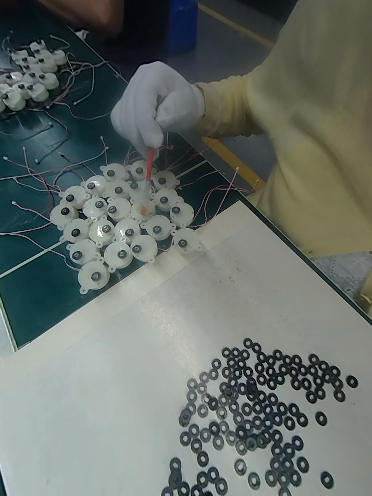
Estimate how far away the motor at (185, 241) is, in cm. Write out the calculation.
Endpoints: (173, 242), (200, 242)
True size: about 3.6 cm
Size in pixels = 200 - 173 = 27 px
Focal length: about 190 px
Depth = focal length * true size / size in pixels = 190 * 3.6 / 27 = 25.3 cm
